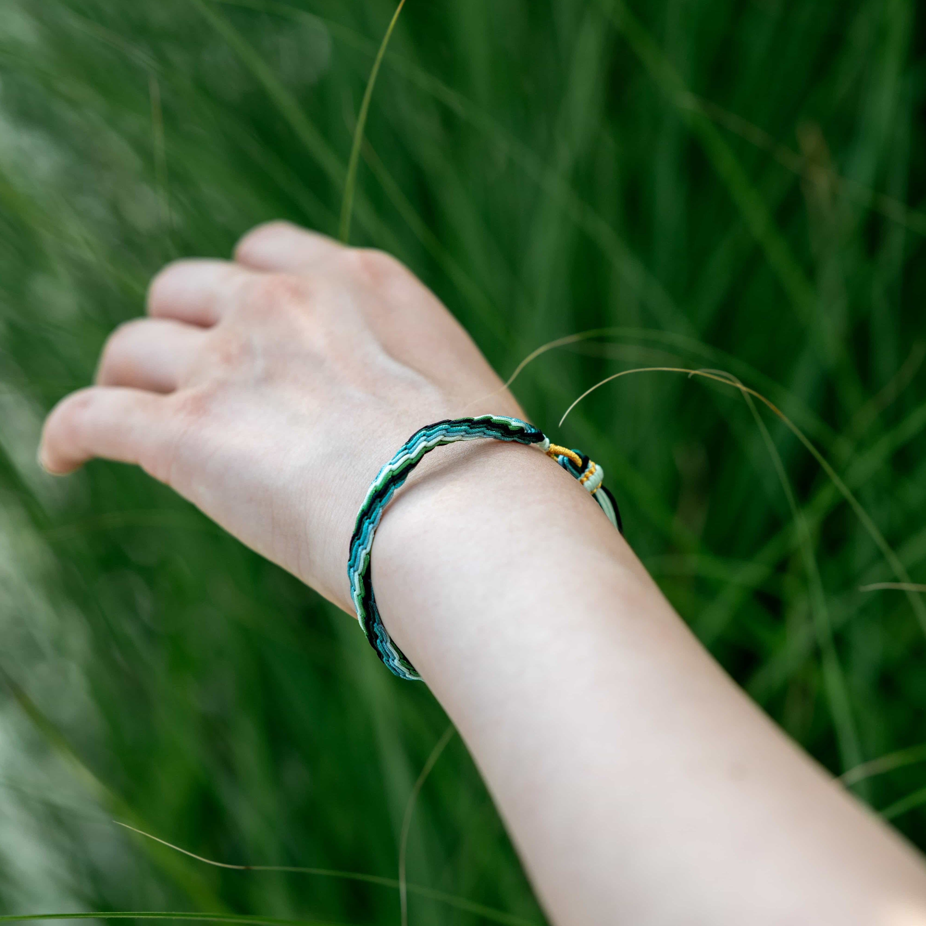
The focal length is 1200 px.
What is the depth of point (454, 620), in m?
0.23
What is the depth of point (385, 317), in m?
0.33
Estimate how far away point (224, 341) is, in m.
0.33
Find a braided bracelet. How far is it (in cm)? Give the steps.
Pixel: (399, 478)
Edges: (351, 587), (538, 430)
Apparent size = sqrt((538 - 351)^2 + (587 - 430)^2) = 244 px
Physical size ≈ 5.3 cm
Depth = focal length * physical size / apparent size = 1200 * 5.3 / 244 = 26.1 cm
